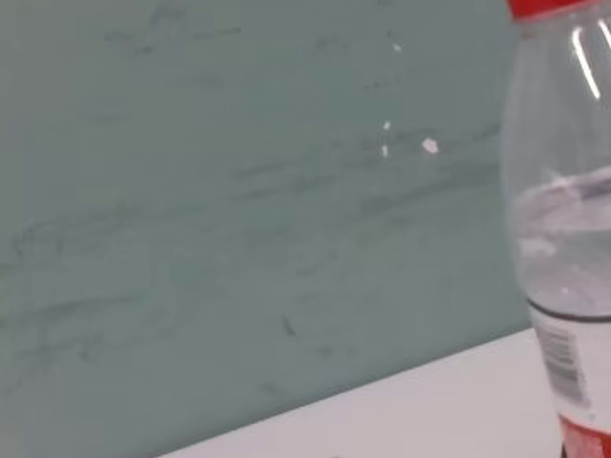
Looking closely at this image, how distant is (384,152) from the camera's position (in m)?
0.57

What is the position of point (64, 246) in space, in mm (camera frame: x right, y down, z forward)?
(-128, 10, 546)

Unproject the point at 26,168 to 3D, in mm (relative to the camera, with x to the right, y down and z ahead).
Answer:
(-145, -31, 535)

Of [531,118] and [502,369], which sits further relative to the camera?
[502,369]

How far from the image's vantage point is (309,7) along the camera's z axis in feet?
1.80

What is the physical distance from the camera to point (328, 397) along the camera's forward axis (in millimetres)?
592

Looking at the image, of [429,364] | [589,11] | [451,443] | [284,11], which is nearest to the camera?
[589,11]

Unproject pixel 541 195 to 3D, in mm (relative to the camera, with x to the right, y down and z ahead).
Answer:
(67, -9, 290)

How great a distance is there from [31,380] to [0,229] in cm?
8.4

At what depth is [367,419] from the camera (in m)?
0.55

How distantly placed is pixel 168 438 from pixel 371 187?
0.18 metres

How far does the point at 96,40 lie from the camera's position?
1.739 ft

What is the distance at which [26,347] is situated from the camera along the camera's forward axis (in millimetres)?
552

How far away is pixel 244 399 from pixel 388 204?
13.8 cm

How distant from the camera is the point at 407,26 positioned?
563 millimetres

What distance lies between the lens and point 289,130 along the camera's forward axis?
560mm

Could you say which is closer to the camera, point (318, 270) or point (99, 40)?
point (99, 40)

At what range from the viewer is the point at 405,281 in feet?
1.94

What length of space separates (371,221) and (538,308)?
0.927 feet

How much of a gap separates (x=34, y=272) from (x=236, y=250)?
10.8 centimetres

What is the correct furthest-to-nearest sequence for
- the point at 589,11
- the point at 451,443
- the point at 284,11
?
the point at 284,11 > the point at 451,443 > the point at 589,11

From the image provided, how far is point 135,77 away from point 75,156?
0.05 meters

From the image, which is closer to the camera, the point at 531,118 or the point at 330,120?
the point at 531,118
